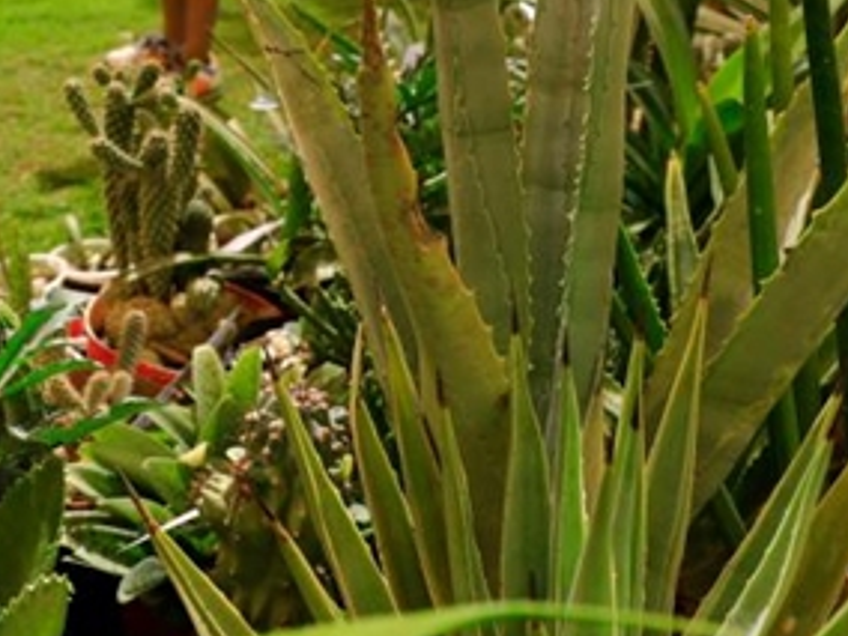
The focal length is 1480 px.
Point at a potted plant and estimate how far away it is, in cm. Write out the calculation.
Position in the image: (156, 231)
Opposite edges: (132, 67), (174, 380)
Apparent size = √((174 - 132)² + (380 - 67)²) = 316 px
Physical size ≈ 23.1 cm
Depth = focal length × physical size / apparent size = 1480 × 23.1 / 316 = 108.2 cm
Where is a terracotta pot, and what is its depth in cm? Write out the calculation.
Position in the image: (165, 368)
Opposite edges: (85, 356), (282, 312)
Apparent size = √((282 - 85)² + (356 - 312)²) = 202 px
Physical size ≈ 14.7 cm
Depth = focal length × physical size / apparent size = 1480 × 14.7 / 202 = 107.7 cm
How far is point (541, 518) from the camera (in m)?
0.51
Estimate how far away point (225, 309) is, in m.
1.07
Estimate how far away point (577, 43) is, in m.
0.59
